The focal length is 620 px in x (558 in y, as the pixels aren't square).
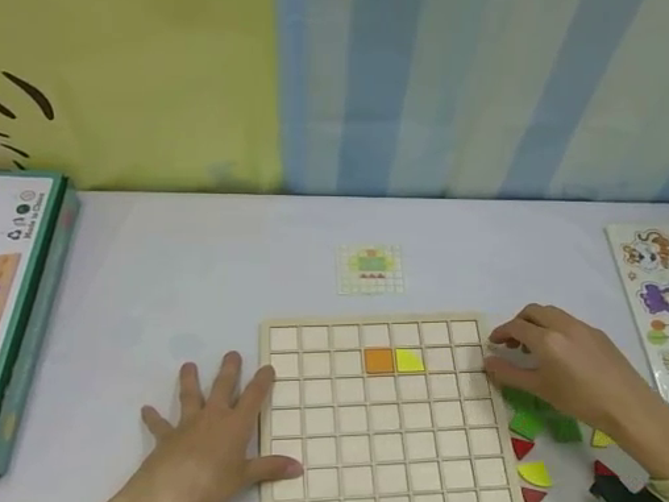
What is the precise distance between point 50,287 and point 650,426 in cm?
52.7

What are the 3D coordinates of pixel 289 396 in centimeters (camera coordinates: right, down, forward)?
(-4.1, 14.6, 55.1)

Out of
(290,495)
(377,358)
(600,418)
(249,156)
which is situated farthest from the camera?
(249,156)

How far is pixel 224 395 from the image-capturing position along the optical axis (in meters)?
0.504

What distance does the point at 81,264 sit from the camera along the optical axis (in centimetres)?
61.3

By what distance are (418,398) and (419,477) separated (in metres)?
0.079

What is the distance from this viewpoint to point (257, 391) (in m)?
0.521

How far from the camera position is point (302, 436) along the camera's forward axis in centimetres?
53.0

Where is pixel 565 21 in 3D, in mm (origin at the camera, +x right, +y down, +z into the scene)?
(194, -212, 528)

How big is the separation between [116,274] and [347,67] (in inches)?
12.09

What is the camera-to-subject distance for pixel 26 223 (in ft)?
1.903

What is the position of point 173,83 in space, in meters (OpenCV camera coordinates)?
(-0.142, -0.163, 0.569)

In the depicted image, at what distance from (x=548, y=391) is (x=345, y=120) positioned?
0.325 m

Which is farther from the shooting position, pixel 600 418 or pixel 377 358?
pixel 377 358

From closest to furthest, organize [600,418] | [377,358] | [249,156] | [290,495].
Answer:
[600,418]
[290,495]
[377,358]
[249,156]

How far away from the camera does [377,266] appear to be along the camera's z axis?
0.633 meters

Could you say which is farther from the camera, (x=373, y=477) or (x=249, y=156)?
(x=249, y=156)

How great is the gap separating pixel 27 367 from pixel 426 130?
0.438 metres

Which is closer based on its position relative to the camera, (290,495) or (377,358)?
(290,495)

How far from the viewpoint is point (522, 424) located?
54.7 cm

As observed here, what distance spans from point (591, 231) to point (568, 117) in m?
0.145

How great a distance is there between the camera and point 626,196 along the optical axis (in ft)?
2.355

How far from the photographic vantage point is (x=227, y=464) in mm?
426
